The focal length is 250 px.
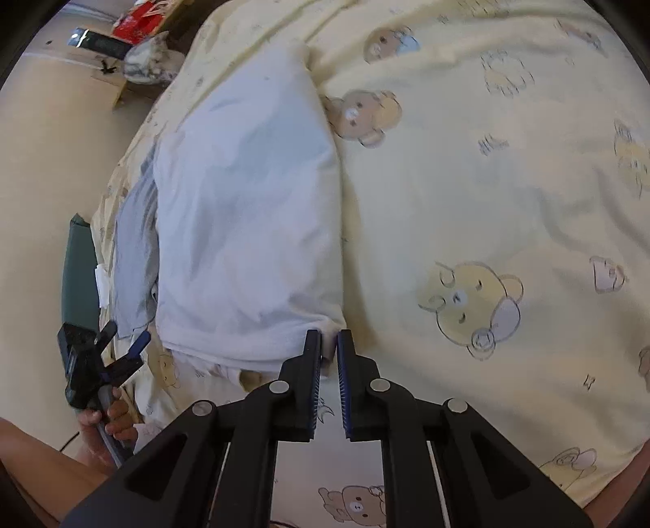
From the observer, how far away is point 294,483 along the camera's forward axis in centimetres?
14.7

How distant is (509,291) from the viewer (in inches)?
3.66

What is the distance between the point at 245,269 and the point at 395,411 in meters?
0.116

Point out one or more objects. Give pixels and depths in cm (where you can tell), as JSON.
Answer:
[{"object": "grey cloth", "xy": [133, 252]}, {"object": "yellow bear-print bed sheet", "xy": [487, 182], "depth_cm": 9.7}, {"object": "beige floor", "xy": [49, 182]}, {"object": "white garment", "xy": [244, 219]}, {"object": "cardboard box", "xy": [118, 87]}]

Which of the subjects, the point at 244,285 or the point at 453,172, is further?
the point at 244,285

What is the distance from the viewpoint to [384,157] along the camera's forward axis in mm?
131

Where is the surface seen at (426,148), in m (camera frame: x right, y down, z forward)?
(0.055, -0.066, 0.116)

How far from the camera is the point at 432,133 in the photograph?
0.114 m

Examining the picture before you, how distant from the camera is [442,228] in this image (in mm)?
112

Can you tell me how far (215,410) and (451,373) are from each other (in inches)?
4.12

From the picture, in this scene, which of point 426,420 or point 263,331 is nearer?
point 426,420

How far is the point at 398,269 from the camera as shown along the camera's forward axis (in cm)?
12.5

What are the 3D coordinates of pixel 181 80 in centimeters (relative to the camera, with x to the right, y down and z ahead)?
(-32.1, -42.2, 36.6)

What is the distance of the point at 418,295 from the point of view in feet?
0.392

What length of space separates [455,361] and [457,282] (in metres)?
0.039

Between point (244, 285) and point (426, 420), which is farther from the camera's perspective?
point (244, 285)

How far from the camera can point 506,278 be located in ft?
0.309

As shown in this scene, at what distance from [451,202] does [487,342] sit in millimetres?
70
